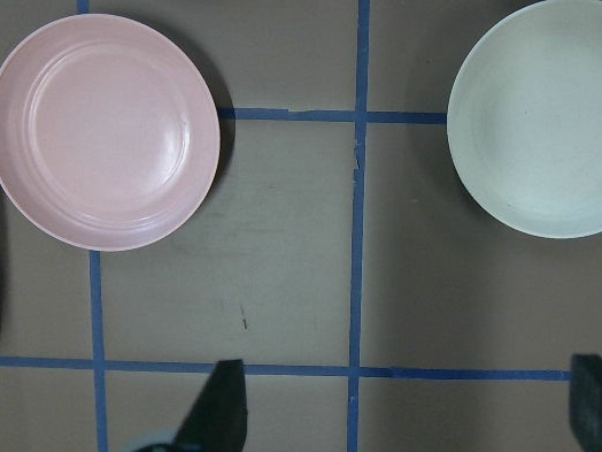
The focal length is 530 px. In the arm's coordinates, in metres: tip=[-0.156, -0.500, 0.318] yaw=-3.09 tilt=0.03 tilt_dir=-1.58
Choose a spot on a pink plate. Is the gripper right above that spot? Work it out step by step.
Pink plate: at (105, 124)
Going straight down, the gripper lands at: (378, 210)
Error right in the picture ≈ -0.243 m
Error up in the picture ≈ 0.084 m
Picture right, in the arm's axes = (cos(yaw), sin(yaw)) = (cos(-3.09), sin(-3.09)) = (-0.999, -0.052)
Picture up, in the arm's axes = (-sin(yaw), cos(yaw)) = (0.052, -0.999)
Move = error right · picture right + error up · picture up = -0.243 · (-0.999, -0.052) + 0.084 · (0.052, -0.999) = (0.247, -0.071) m
Target = tip + move = (-0.156, -0.500) + (0.247, -0.071) = (0.091, -0.571) m
Length of the move = √(0.247² + (-0.071)²) = 0.257 m
Lined up (within 0.02 m)? 0.257 ≥ 0.02, so no
